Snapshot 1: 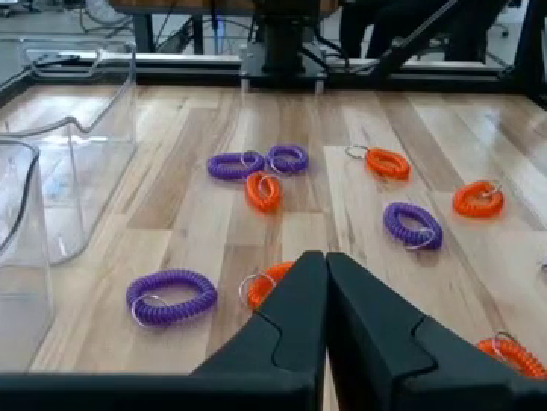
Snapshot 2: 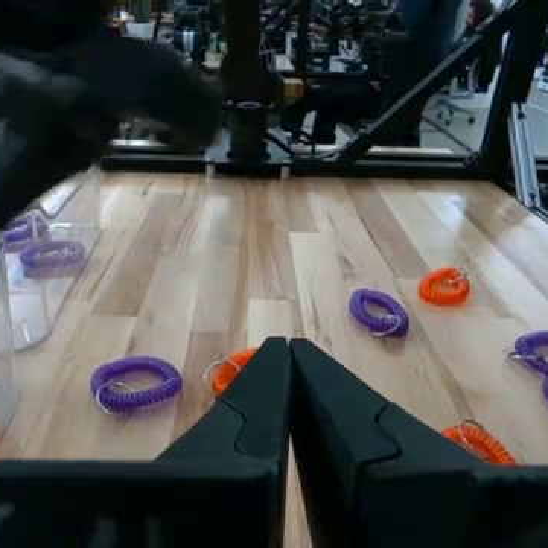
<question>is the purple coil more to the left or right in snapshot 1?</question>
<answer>Left.</answer>
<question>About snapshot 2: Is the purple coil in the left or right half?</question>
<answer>Left.</answer>
